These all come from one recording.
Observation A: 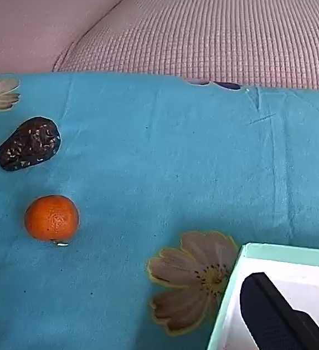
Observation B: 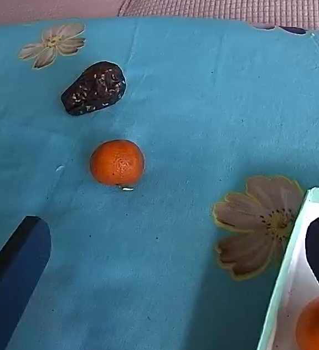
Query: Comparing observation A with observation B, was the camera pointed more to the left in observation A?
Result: no
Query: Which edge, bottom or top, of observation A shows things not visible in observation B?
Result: top
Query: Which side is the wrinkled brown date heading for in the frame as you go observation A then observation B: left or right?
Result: right
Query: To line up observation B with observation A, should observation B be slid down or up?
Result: down
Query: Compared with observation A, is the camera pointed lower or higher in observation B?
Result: lower
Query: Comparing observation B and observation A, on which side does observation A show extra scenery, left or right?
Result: right
